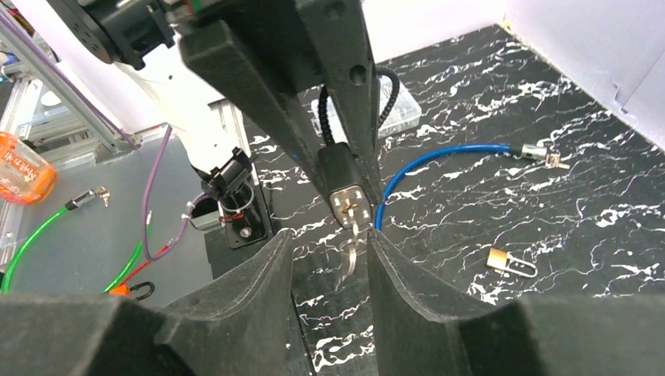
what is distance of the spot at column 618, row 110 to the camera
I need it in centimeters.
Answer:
I'd say 68.0 cm.
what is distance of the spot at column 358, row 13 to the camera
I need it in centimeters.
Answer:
I'd say 12.6 cm.
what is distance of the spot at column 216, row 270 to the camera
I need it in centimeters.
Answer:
I'd say 59.9 cm.
